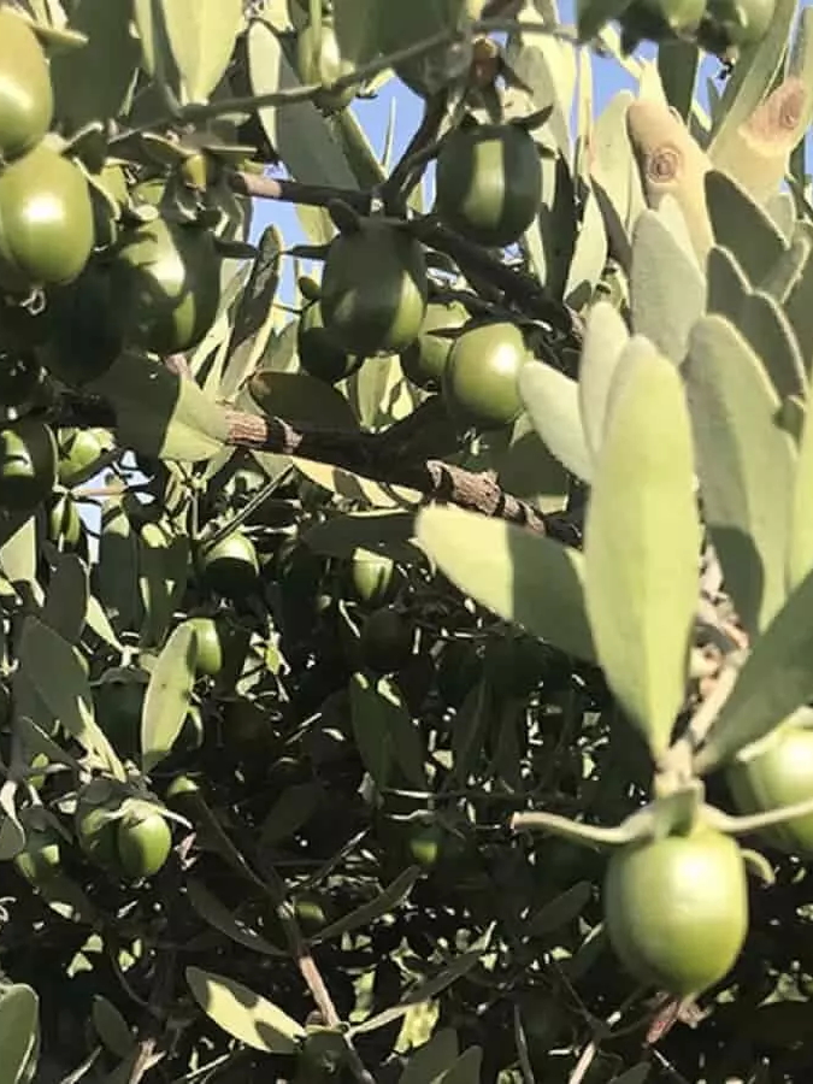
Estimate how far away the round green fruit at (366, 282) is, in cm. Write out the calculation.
Endpoints: (375, 222), (374, 356)
Physical size ≈ 2.0 cm
Size in the image = √((375 − 374)² + (356 − 222)²) = 134 px
Focal length ≈ 1510 px
Distance = focal length × physical size ÷ size in the image = 1510 × 2.0 ÷ 134 = 22.5 cm
